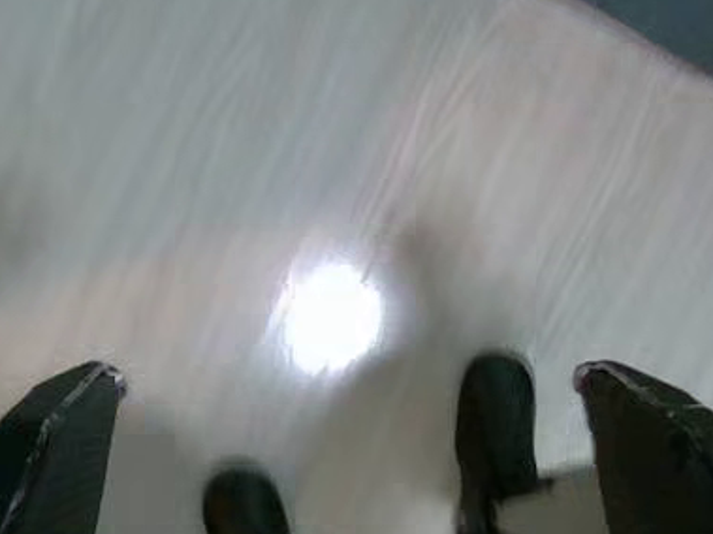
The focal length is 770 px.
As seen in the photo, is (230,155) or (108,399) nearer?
(108,399)

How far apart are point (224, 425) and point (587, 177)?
38.4cm

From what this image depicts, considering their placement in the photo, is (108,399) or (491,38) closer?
(108,399)

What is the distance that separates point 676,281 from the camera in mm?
715

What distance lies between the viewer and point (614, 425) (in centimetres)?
10.6

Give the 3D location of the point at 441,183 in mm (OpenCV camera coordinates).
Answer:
(72, -72, 678)

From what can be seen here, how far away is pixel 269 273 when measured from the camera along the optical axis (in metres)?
0.651

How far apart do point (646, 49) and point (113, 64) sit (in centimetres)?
46.3

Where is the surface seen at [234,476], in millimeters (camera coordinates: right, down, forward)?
(-102, 174, 628)

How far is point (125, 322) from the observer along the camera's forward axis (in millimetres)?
629

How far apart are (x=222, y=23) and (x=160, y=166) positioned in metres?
0.130

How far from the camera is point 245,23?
2.141 ft

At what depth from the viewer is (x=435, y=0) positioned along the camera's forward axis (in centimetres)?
68.0

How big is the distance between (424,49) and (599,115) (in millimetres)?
166

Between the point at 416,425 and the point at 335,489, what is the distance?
0.089m

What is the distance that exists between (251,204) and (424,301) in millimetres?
170

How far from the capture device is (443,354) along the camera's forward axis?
675mm

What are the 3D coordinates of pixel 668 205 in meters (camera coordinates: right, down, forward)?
(0.278, -0.054, 0.715)

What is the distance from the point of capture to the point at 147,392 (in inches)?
24.80

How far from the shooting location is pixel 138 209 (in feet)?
2.080
